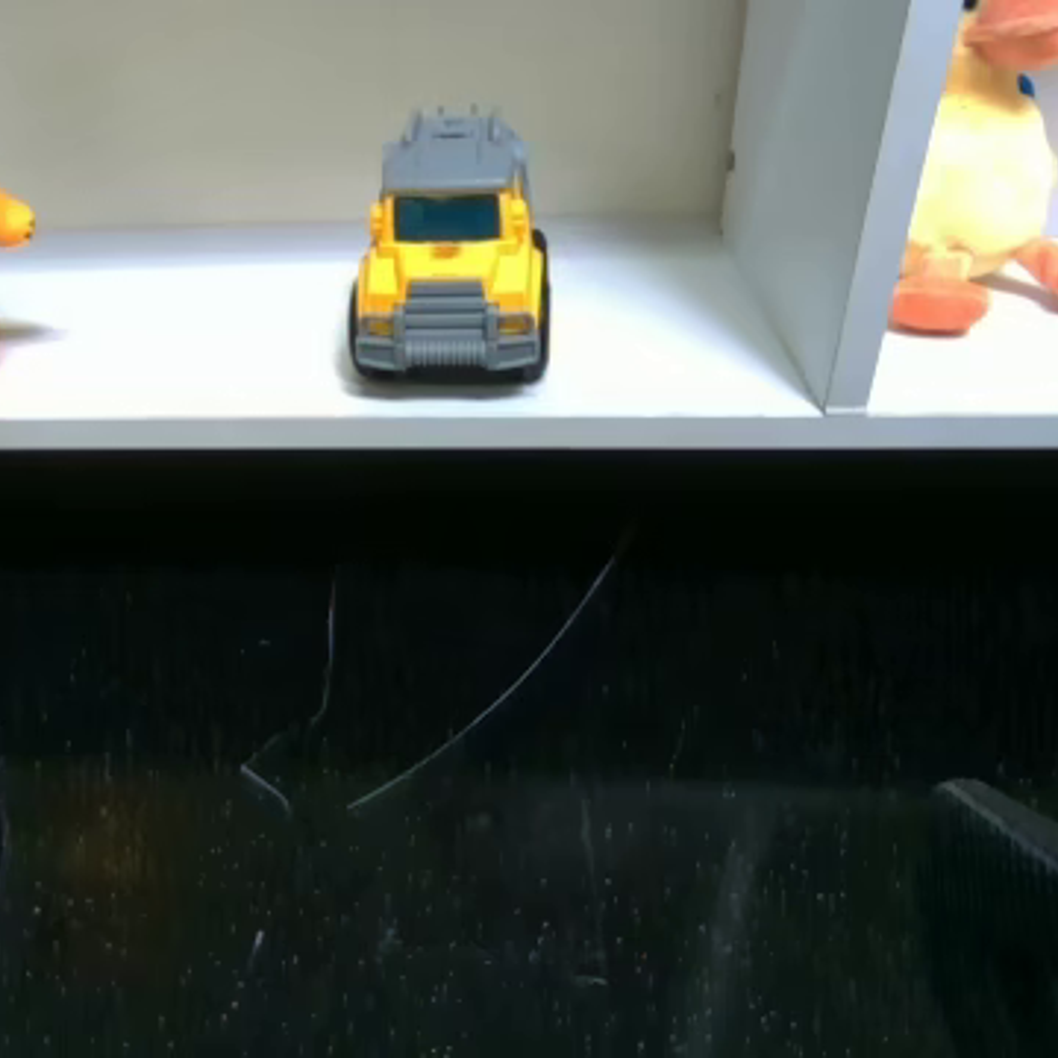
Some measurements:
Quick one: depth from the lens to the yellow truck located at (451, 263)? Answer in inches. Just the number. 11
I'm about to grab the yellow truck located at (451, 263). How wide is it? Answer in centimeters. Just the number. 5
